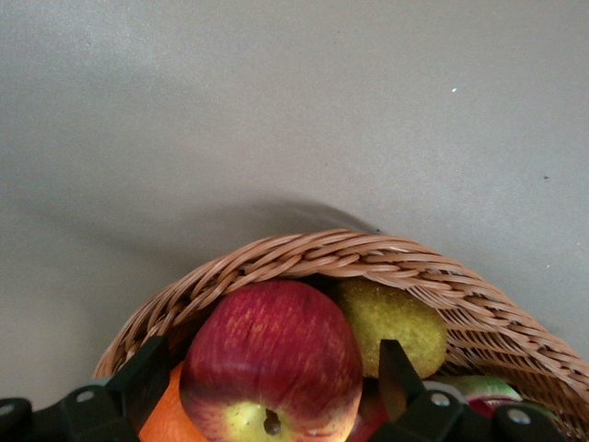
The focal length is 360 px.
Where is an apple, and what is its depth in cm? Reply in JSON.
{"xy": [272, 367], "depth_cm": 12.3}
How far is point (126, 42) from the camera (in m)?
0.19
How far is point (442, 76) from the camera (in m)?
0.20
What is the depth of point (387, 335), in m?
0.17
